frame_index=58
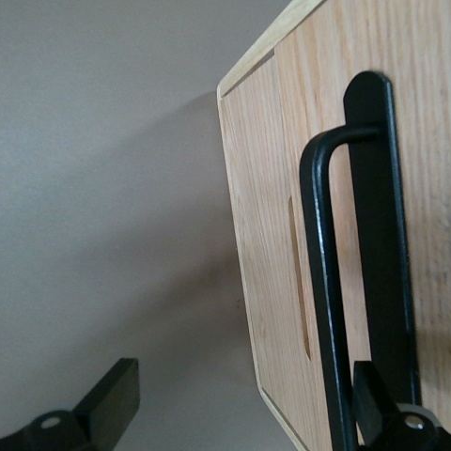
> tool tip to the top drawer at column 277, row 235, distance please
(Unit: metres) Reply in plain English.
roughly 0.136 m
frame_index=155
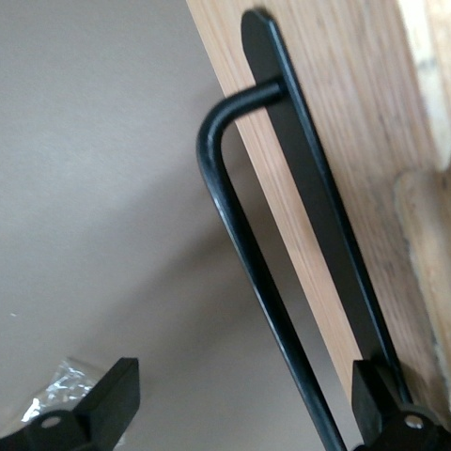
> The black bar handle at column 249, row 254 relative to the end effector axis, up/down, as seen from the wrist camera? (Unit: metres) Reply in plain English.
About 0.051 m up.
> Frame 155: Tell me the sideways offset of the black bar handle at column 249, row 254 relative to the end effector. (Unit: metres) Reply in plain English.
0.005 m to the right, roughly.
